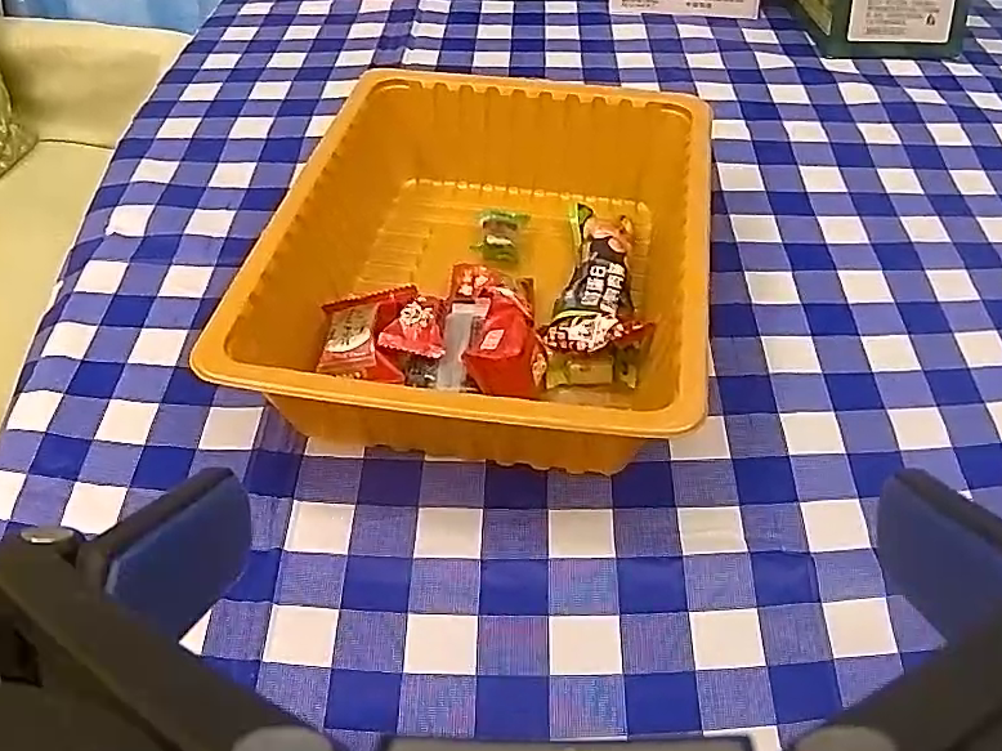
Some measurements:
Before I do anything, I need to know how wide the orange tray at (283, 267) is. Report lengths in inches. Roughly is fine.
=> roughly 9 in
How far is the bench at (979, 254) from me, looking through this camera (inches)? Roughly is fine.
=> roughly 22 in
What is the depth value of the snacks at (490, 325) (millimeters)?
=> roughly 456 mm
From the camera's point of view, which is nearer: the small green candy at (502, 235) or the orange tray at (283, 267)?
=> the orange tray
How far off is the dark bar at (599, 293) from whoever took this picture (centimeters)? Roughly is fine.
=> roughly 50 cm
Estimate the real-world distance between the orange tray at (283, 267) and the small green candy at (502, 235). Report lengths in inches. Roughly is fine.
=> roughly 6 in
